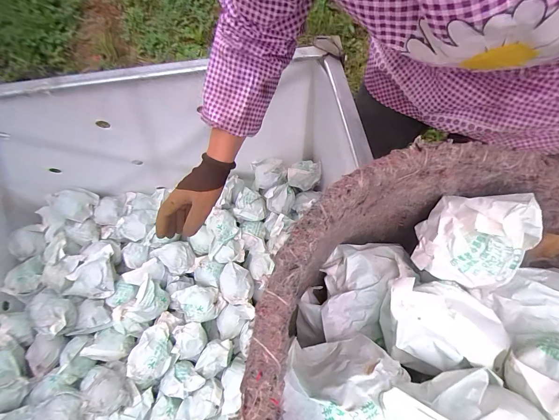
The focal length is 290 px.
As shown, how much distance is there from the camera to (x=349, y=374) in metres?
0.209

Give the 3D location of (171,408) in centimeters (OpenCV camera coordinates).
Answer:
(-27.6, 50.5, 73.8)

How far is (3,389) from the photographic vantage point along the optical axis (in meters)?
0.754

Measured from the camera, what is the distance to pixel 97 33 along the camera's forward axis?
1.529 m

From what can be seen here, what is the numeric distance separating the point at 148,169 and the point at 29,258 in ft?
1.455

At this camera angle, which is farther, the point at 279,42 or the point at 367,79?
the point at 367,79

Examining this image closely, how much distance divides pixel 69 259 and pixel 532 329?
3.474ft

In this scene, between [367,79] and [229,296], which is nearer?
[367,79]

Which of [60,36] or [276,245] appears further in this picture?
[60,36]

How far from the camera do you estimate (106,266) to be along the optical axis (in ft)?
2.753

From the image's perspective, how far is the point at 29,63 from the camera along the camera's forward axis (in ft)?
4.228

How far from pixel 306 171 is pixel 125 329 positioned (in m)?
0.670

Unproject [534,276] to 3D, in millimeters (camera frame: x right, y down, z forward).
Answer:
(246, 64, 279)

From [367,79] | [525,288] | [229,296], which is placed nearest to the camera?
[525,288]

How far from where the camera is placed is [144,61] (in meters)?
1.510

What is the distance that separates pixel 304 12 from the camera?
384 mm

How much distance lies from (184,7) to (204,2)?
0.119 m

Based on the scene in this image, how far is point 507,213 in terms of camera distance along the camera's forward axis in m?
0.235

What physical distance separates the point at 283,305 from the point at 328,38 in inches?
20.95

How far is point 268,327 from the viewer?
16.9 cm

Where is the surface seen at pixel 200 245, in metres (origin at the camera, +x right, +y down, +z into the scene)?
(-0.246, 0.111, 0.902)

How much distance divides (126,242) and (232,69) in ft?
2.351

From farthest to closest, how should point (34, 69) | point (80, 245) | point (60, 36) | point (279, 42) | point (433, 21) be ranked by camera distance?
point (60, 36), point (34, 69), point (80, 245), point (279, 42), point (433, 21)
